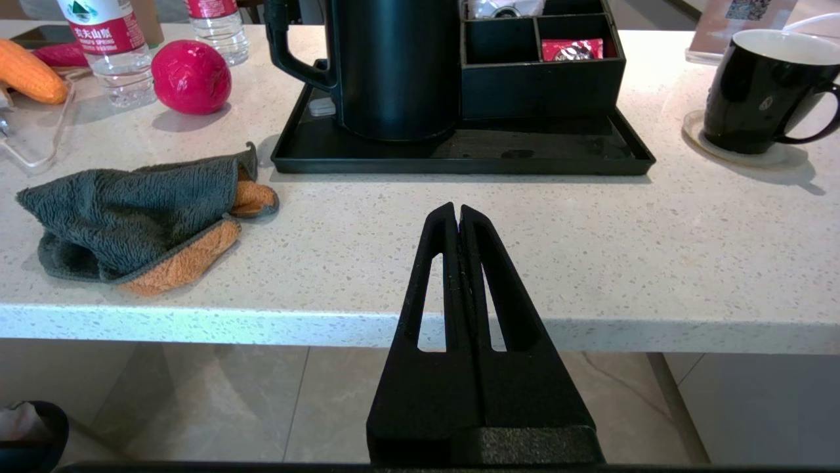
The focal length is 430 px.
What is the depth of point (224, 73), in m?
0.47
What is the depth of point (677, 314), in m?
0.29
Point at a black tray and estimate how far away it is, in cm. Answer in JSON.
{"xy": [581, 145], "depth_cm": 44.3}
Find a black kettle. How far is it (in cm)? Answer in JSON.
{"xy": [389, 79], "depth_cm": 39.8}
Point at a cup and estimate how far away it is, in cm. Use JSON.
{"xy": [777, 74], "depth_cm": 37.4}
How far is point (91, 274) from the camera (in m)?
0.31
